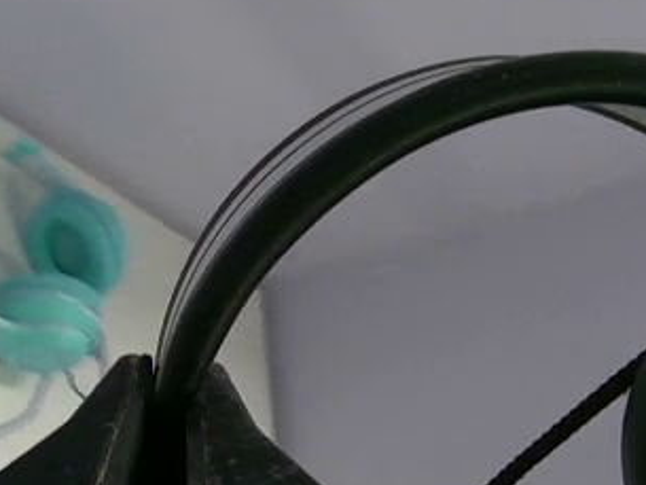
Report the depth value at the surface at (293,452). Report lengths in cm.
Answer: 96.5cm.
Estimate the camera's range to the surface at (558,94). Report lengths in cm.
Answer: 12.2cm.
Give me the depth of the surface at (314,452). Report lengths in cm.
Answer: 95.3cm.
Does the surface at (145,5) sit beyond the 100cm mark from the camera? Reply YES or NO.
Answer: NO.
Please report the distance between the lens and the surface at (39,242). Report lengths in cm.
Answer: 62.9cm.
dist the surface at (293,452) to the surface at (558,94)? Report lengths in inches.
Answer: 34.9in.
